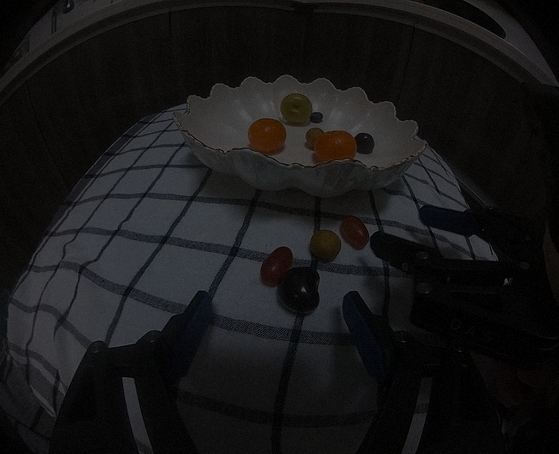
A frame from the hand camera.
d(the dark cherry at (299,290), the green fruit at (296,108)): 25.9 centimeters.
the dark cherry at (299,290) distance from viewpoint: 12.2 centimeters.
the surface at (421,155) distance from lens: 27.8 centimeters.
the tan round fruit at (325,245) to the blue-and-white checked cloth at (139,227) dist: 16.6 centimeters.
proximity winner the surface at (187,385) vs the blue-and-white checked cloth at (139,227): The surface at (187,385).
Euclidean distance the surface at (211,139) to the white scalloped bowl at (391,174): 19.9 centimeters.
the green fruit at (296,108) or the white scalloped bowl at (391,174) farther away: The green fruit.
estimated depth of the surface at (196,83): 45.4 centimeters.
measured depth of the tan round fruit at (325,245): 14.9 centimeters.
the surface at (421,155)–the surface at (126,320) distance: 43.2 centimeters.
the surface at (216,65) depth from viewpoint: 44.3 centimeters.
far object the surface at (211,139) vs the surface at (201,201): The surface at (211,139).
